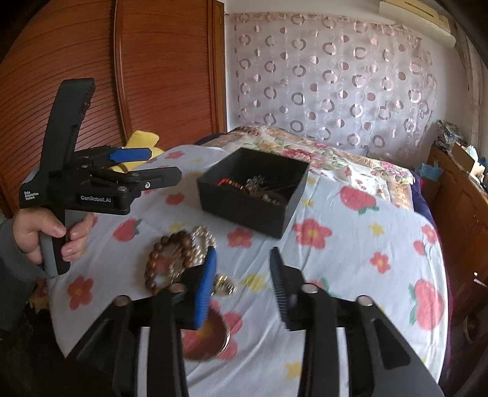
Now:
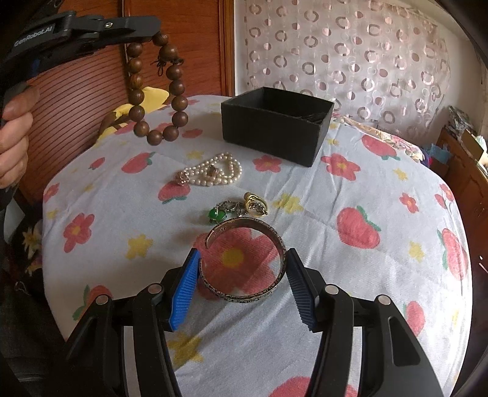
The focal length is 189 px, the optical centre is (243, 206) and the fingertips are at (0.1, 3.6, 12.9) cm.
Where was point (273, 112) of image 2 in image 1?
[242, 195]
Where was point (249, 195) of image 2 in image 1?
[219, 277]
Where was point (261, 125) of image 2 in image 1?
[233, 203]
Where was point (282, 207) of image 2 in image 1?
[248, 286]
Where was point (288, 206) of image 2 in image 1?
[253, 285]
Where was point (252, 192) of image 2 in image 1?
[222, 273]
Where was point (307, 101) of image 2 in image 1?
[284, 161]
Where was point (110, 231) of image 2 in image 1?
[108, 298]
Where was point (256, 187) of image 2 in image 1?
[227, 265]
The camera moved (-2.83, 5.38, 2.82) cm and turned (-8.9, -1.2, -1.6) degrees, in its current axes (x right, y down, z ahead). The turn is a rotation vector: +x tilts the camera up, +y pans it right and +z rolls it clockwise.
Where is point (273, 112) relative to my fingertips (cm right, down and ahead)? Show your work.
Match in image 1: (242, 195)
Lens distortion: too large to triangulate
Depth by eye ≈ 18.6 cm
Right of the camera ≈ 3.2 cm
Down from the camera ≈ -10.2 cm
Offset = (right, down, depth) - fingertips = (3.2, -10.2, 18.6) - (0.1, 3.6, 12.9) = (3.1, -13.8, 5.7) cm
Between the fingers? no
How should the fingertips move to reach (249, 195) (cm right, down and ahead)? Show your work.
Match in image 1: (219, 277)
Lens distortion: too large to triangulate
Depth by eye ≈ 16.8 cm
Right of the camera = (x - centre x) * depth / focal length = (249 - 243) * 16.8 / 189 = 0.5 cm
Down from the camera = (y - centre y) * depth / focal length = (195 - 206) * 16.8 / 189 = -1.0 cm
Offset = (right, down, depth) - fingertips = (0.5, -1.0, 16.8) - (0.1, 3.6, 12.9) = (0.4, -4.6, 3.9) cm
Between the fingers? no
